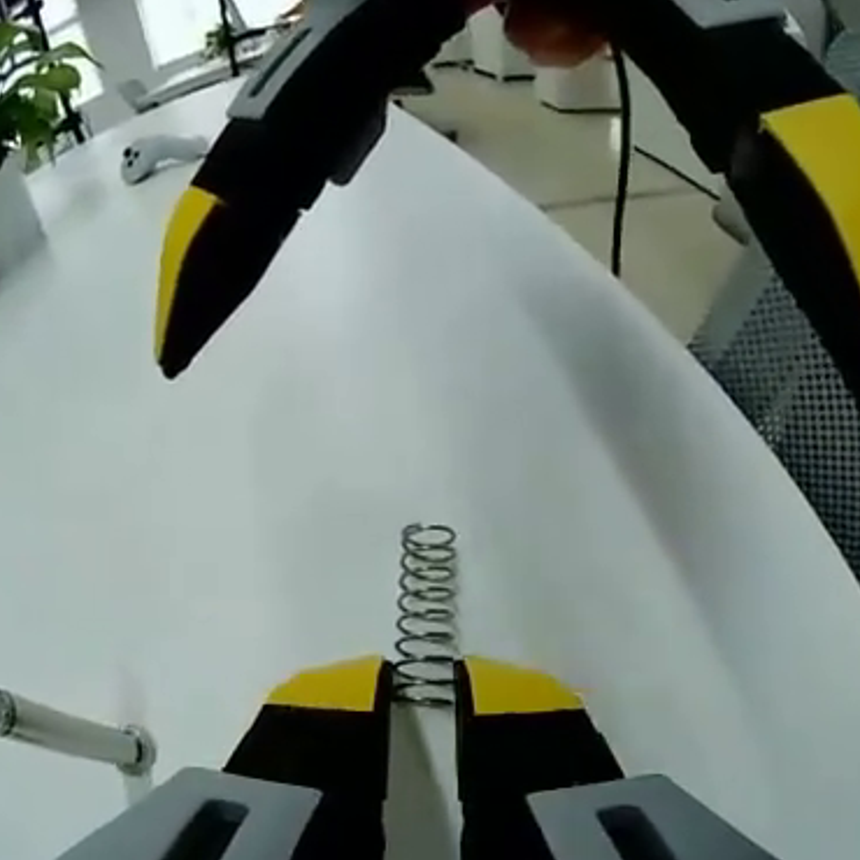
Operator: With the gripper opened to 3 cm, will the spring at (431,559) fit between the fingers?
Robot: Yep.
